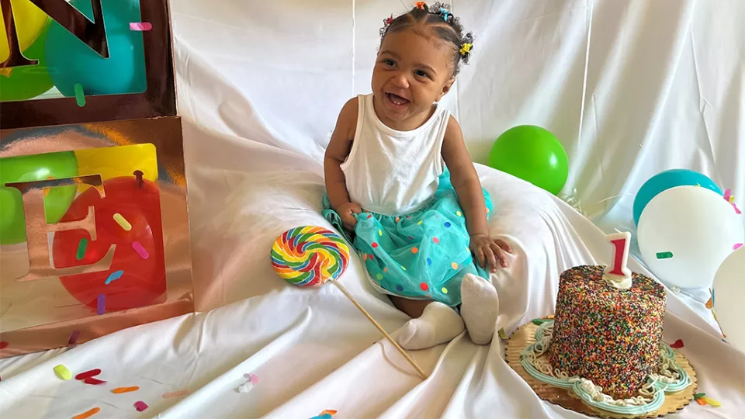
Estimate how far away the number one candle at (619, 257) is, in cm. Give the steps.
Edges: (616, 233), (618, 288)
Actual size ≈ 10.7 cm
Size in the image = √((618 - 616)² + (288 - 233)²) = 55 px
Focal length ≈ 640 px
Distance = focal length · actual size / size in the image = 640 · 10.7 / 55 = 124.5 cm
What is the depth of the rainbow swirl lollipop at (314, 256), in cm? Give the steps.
Edges: (270, 257), (350, 257)
Actual size ≈ 17.8 cm
Size in the image = 350 - 270 = 80 px
Distance = focal length · actual size / size in the image = 640 · 17.8 / 80 = 142.4 cm
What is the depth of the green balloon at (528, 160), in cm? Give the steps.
Edges: (493, 142), (568, 175)
Actual size ≈ 27.9 cm
Size in the image = √((568 - 493)² + (175 - 142)²) = 82 px
Distance = focal length · actual size / size in the image = 640 · 27.9 / 82 = 217.8 cm
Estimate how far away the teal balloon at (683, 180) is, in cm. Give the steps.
Edges: (633, 219), (719, 187)
Actual size ≈ 28.8 cm
Size in the image = √((719 - 633)² + (219 - 187)²) = 92 px
Distance = focal length · actual size / size in the image = 640 · 28.8 / 92 = 200.3 cm
